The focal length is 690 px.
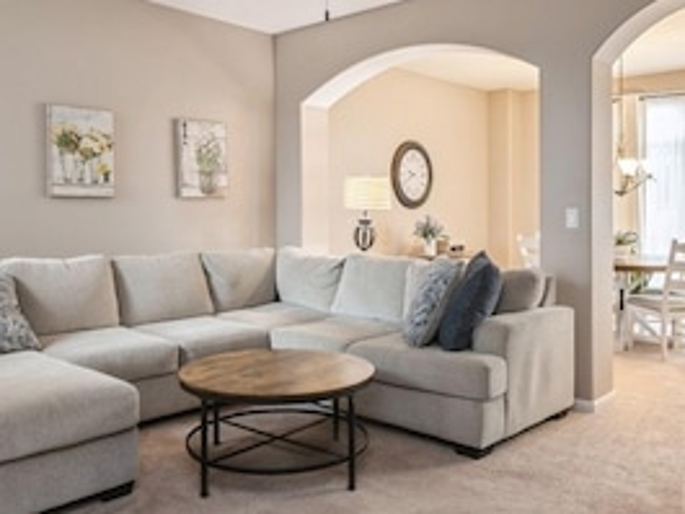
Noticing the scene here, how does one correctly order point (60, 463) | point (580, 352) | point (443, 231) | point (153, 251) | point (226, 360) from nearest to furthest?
point (60, 463), point (226, 360), point (580, 352), point (153, 251), point (443, 231)

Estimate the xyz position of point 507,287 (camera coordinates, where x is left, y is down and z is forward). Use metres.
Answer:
(-0.91, 0.17, 3.86)

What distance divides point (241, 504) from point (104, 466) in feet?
1.86

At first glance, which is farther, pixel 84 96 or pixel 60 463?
pixel 84 96

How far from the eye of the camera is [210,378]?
304 centimetres

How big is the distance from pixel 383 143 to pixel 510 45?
8.59 feet

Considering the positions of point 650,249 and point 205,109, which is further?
point 650,249

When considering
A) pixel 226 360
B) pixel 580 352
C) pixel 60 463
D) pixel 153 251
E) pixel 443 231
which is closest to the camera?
pixel 60 463

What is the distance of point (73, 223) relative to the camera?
4503 mm

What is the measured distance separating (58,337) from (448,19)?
318 centimetres

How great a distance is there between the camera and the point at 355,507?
278 centimetres

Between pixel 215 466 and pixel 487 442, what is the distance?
129cm

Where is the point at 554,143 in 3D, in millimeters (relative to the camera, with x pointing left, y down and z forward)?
(-1273, -692, 4209)

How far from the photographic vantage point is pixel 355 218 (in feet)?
21.6

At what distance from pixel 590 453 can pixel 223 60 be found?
3811 mm

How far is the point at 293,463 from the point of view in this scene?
10.6 ft

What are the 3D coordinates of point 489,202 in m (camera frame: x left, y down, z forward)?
(-1.79, -0.68, 8.55)

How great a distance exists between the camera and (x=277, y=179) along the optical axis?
5.79 metres

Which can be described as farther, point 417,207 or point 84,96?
point 417,207

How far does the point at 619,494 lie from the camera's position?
294 centimetres

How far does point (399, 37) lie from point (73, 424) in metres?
3.49

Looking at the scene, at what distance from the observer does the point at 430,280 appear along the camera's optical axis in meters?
3.77

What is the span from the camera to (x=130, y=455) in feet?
9.36
